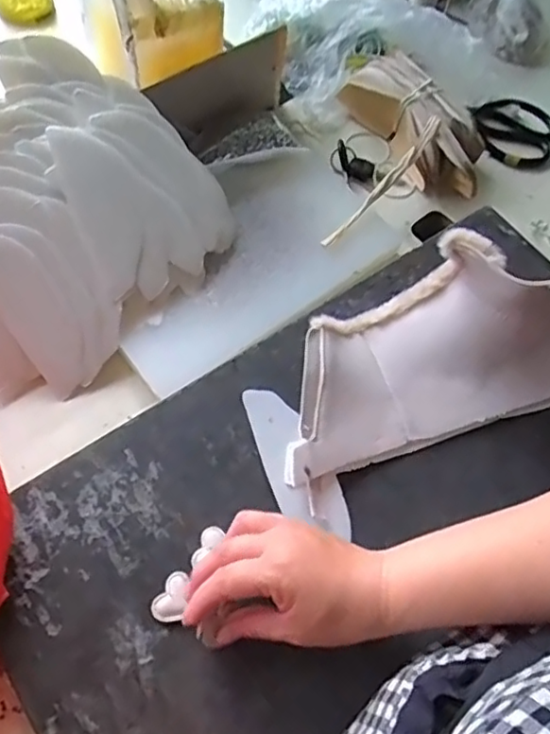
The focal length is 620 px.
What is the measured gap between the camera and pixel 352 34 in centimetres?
70.1

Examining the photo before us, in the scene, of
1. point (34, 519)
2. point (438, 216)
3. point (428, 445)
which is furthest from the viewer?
point (438, 216)

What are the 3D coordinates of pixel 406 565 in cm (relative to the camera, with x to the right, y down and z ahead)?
(8.3, 12.4, 39.7)

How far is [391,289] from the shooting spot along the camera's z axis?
58.8 cm

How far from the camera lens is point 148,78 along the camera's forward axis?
0.615 meters

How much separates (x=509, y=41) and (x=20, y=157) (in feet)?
2.119

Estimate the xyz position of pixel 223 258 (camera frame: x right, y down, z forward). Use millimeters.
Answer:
(-50, -105, 596)

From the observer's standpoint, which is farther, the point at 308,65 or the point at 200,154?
the point at 308,65

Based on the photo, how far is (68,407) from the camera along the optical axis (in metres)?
0.545

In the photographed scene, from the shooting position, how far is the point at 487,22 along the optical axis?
2.697 feet

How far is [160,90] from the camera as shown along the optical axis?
2.237 feet

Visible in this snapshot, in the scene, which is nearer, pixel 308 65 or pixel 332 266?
pixel 332 266

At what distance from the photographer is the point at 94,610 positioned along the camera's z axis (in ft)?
1.488

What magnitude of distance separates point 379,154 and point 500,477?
0.379 meters

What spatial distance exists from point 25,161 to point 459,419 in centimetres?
43.2

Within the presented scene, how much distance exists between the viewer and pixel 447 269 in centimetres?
54.5

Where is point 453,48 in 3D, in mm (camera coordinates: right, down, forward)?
(202, -360, 690)

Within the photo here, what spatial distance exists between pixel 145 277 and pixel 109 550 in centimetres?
23.4

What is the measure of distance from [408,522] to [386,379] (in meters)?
0.119

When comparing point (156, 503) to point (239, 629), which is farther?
point (156, 503)

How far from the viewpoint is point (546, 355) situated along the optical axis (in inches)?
20.80

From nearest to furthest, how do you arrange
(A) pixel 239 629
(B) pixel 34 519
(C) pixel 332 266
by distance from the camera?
(A) pixel 239 629 → (B) pixel 34 519 → (C) pixel 332 266

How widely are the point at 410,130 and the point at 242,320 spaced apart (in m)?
0.291
